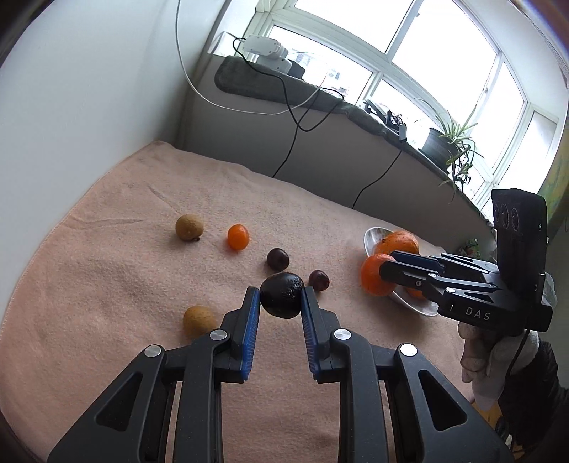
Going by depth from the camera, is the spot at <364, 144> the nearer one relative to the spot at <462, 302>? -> no
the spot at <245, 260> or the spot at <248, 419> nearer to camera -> the spot at <248, 419>
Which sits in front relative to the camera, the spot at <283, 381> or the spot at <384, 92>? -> the spot at <283, 381>
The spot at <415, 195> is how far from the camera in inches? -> 23.3 in
